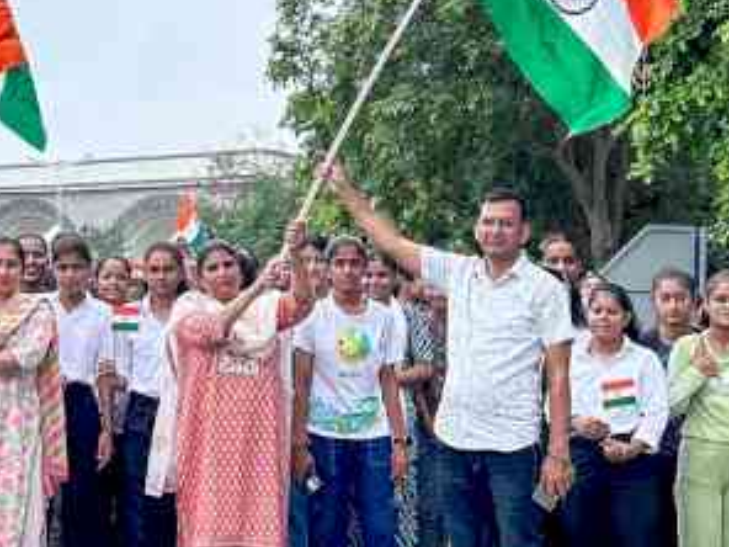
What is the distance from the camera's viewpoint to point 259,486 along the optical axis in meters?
6.33

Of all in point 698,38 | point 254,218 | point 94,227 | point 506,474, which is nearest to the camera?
point 506,474

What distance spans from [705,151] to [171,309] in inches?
337

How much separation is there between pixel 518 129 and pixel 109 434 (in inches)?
552

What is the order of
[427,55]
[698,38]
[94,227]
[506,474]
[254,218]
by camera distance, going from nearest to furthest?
[506,474] < [698,38] < [427,55] < [254,218] < [94,227]

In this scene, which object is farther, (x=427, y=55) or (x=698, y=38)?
(x=427, y=55)

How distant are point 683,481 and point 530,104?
13.9 meters

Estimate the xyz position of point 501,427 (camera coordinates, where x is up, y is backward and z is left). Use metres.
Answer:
(-0.59, -5.71, -0.52)

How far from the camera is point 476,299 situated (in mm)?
5871

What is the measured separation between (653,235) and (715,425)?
11.7 ft

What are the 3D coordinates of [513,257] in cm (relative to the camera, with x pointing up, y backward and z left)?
(6, -585, -58)

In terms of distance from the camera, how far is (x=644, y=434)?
6.45 meters

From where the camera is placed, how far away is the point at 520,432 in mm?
5703

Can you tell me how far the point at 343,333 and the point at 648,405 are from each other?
4.53 feet

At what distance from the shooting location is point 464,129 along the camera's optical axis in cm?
2011

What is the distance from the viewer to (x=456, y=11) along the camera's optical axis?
18678 mm

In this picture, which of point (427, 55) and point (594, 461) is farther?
point (427, 55)

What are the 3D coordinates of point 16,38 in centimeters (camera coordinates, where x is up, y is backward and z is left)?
(112, -687, 165)

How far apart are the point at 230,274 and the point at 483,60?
13397 millimetres

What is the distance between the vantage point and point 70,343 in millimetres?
6912

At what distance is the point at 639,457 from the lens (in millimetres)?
6529

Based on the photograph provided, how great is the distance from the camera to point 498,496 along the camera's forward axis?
5.75 meters

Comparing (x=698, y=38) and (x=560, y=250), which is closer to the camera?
(x=560, y=250)
